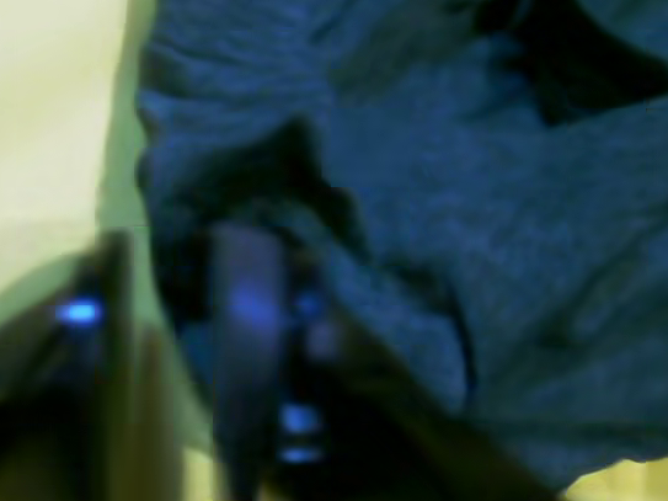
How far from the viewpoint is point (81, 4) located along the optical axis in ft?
0.45

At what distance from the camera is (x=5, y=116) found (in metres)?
0.13

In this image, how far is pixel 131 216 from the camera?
13.3cm

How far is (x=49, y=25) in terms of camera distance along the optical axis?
0.13 m

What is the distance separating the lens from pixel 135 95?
0.14 m

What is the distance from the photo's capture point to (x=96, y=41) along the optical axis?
13.7cm

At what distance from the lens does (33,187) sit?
0.417 ft

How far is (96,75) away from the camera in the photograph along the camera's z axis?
0.14 meters
